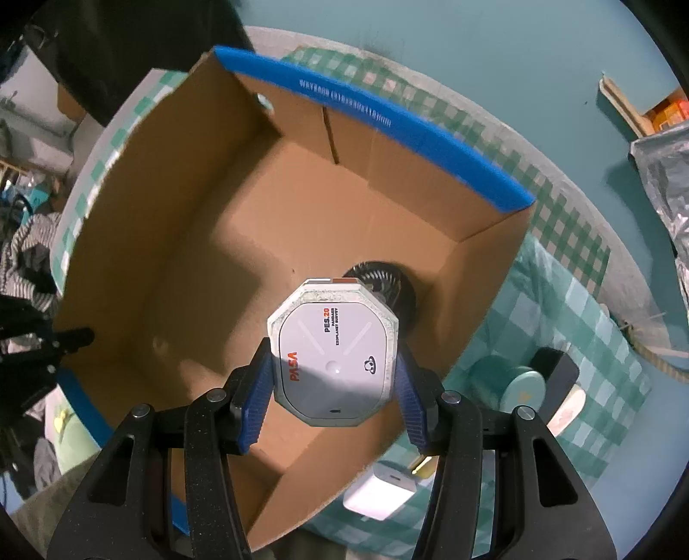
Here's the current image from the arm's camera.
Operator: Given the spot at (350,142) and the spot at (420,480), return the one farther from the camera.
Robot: the spot at (420,480)
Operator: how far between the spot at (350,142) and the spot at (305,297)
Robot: approx. 12.3 cm
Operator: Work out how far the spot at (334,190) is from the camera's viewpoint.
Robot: approx. 22.0 cm
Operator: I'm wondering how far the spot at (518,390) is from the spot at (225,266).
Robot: approx. 25.5 cm
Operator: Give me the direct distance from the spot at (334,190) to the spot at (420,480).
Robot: approx. 29.0 cm
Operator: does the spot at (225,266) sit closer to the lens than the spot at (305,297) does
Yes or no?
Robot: no
